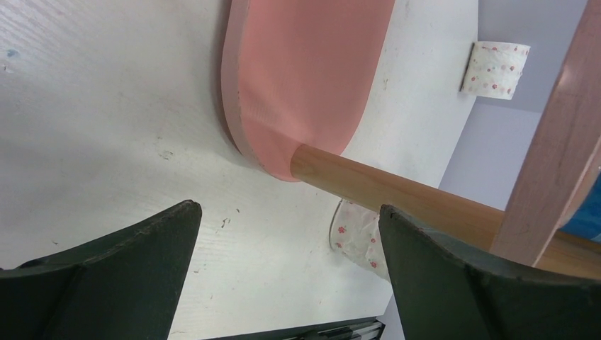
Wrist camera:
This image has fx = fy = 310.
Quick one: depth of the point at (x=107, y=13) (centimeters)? 14.7 cm
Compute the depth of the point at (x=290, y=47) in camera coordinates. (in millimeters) 212 mm
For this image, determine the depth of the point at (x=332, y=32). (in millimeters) 241 mm
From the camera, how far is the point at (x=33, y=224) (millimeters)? 151 mm
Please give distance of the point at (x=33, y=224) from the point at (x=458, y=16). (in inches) 26.0 in
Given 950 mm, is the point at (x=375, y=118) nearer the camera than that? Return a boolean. true
